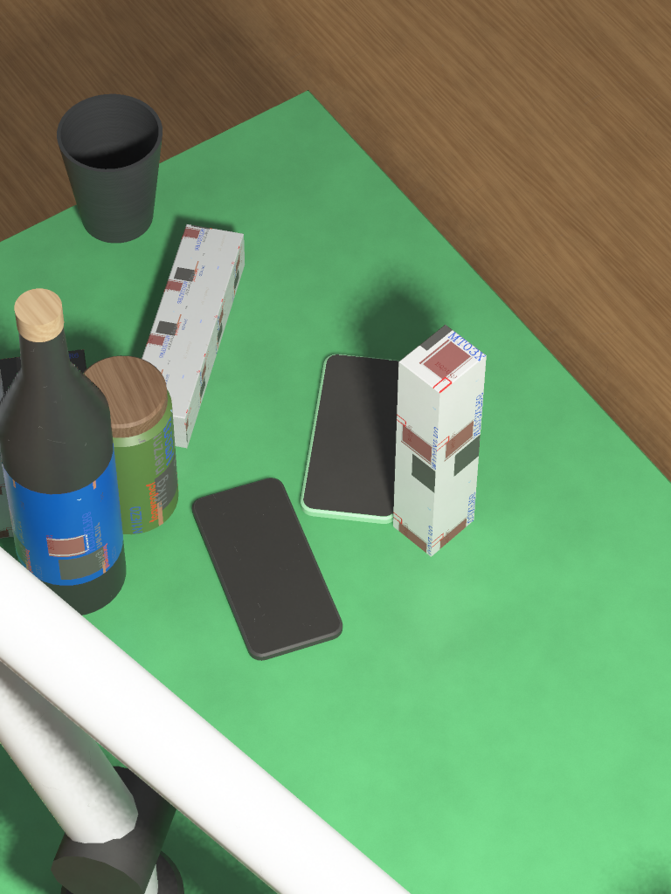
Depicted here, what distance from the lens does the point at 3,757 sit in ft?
6.224

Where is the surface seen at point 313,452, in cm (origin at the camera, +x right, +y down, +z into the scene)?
(-1.6, 0.4, 204.1)

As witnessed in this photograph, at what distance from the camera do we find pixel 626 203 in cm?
341.1

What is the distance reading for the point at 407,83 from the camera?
138.98 inches

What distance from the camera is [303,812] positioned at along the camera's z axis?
1522 mm

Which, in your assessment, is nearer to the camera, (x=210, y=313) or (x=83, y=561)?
(x=83, y=561)

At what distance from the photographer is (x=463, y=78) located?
139.20 inches

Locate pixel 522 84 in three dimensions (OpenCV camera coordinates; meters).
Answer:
(0.239, -0.462, 3.530)

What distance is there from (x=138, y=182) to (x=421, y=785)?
1.737 ft

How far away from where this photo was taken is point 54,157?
3453 mm

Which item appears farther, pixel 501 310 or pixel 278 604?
pixel 501 310

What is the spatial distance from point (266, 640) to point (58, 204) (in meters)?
1.554

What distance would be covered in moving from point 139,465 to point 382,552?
19.3 centimetres

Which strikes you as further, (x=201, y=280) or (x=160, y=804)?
(x=201, y=280)

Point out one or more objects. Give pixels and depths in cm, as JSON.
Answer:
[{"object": "phone", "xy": [266, 569], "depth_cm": 197.9}, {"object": "box", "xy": [194, 319], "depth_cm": 207.7}]

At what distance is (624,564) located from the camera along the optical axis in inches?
78.45

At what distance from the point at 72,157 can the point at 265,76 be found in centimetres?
146.9

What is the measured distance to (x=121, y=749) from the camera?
59.23 inches
